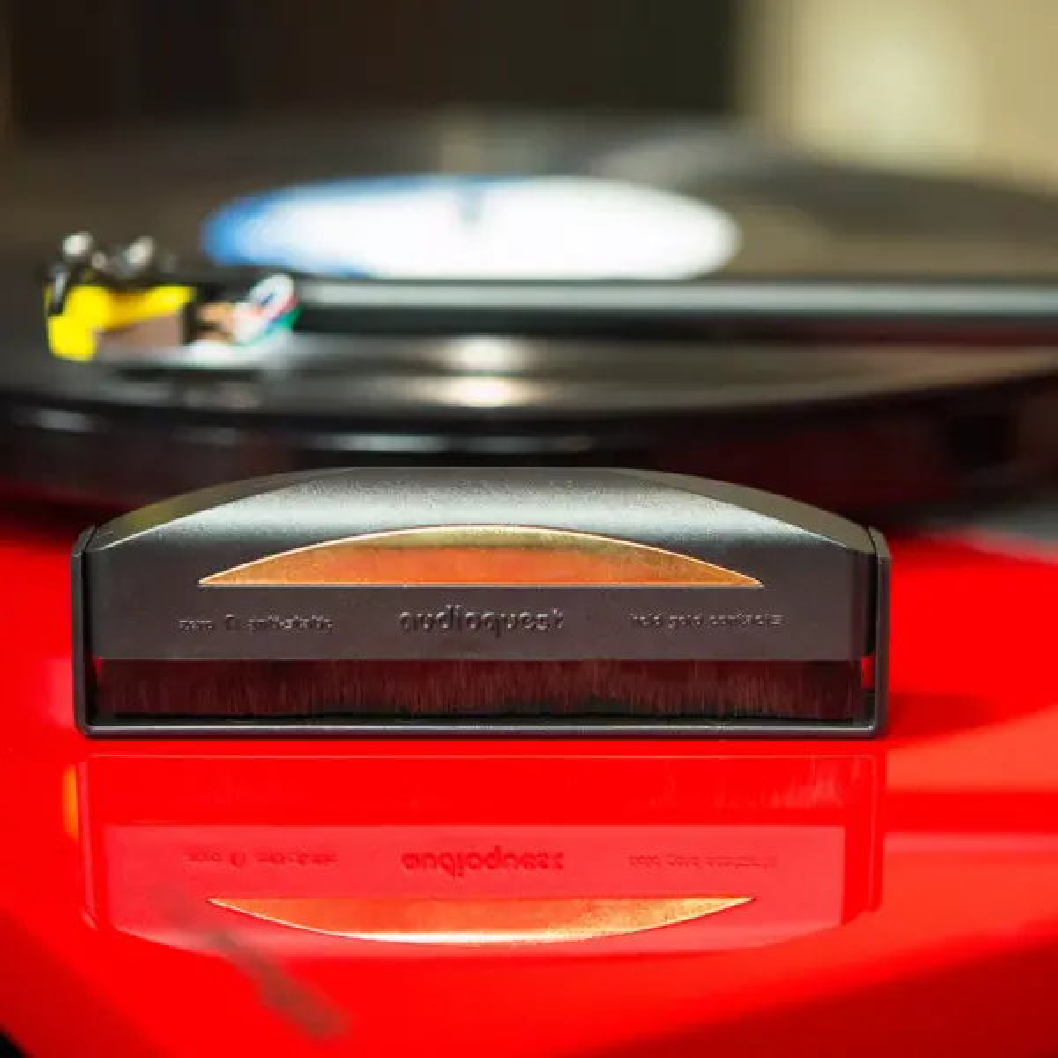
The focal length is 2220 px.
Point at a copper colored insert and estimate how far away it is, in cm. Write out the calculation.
Position in the image: (482, 563)
Edges: (207, 579), (757, 584)
Apparent span = √((757 - 207)² + (584 - 579)²) = 550 px
Actual span ≈ 6.9 cm
Distance from the camera = focal length · actual span / apparent span = 2220 · 6.9 / 550 = 27.9 cm
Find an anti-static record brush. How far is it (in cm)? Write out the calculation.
Position in the image: (482, 610)
Edges: (80, 610), (884, 610)
Apparent span = 884 - 80 = 804 px
Actual span ≈ 10.1 cm
Distance from the camera = focal length · actual span / apparent span = 2220 · 10.1 / 804 = 27.9 cm
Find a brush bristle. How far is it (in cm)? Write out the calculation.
Position in the image: (480, 688)
Edges: (94, 688), (861, 688)
Apparent span = 861 - 94 = 767 px
Actual span ≈ 9.9 cm
Distance from the camera = focal length · actual span / apparent span = 2220 · 9.9 / 767 = 28.7 cm
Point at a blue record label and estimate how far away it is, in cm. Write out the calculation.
Position in the image: (473, 230)
Edges: (203, 230), (737, 230)
Apparent span = 737 - 203 = 534 px
Actual span ≈ 10.5 cm
Distance from the camera = focal length · actual span / apparent span = 2220 · 10.5 / 534 = 43.7 cm
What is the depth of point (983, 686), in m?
0.31
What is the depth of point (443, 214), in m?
0.44
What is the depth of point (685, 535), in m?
0.28
